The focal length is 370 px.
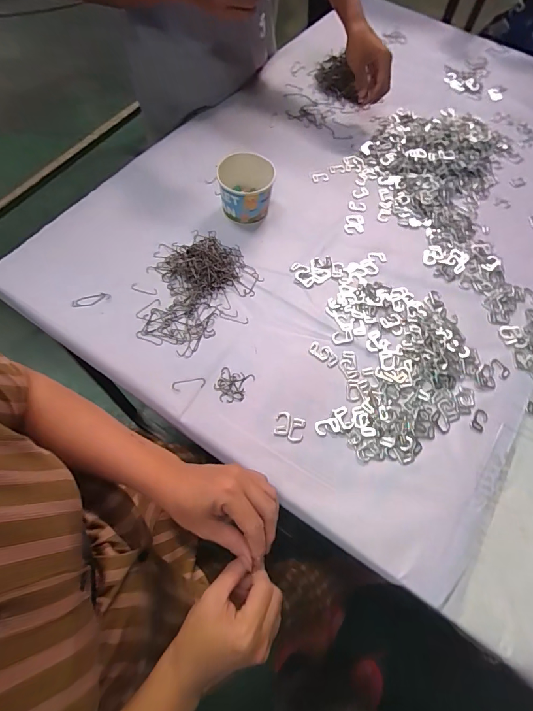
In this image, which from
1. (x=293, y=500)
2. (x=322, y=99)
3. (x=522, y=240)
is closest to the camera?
(x=293, y=500)

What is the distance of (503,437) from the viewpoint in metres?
0.494

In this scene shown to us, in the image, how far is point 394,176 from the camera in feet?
2.318

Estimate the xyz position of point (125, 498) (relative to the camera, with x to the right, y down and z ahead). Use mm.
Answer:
(-168, 170, 443)

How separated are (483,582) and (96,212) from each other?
2.566 feet

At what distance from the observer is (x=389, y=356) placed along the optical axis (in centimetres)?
53.9

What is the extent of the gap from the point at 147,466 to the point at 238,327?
0.812ft

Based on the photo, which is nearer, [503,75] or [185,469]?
[185,469]

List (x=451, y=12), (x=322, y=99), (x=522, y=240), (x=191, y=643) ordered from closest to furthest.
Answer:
(x=191, y=643) < (x=522, y=240) < (x=322, y=99) < (x=451, y=12)

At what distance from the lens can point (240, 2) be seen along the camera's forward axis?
54.9 cm

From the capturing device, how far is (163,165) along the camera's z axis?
705 millimetres

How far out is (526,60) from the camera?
0.942 meters

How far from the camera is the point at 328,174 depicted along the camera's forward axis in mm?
716

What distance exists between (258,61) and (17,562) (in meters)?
0.966

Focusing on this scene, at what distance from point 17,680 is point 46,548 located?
7.2 centimetres

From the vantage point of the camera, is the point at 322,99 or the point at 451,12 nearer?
the point at 322,99

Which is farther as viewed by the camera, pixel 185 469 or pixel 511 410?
pixel 511 410

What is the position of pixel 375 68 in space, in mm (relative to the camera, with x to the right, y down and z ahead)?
(202, -529, 688)

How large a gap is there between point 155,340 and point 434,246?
48.8 cm

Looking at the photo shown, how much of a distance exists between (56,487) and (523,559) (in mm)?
500

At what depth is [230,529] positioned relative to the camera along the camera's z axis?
0.352m

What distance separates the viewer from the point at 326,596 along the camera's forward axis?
30.63 inches

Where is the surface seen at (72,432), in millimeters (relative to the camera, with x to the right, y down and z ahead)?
(-196, 78, 376)
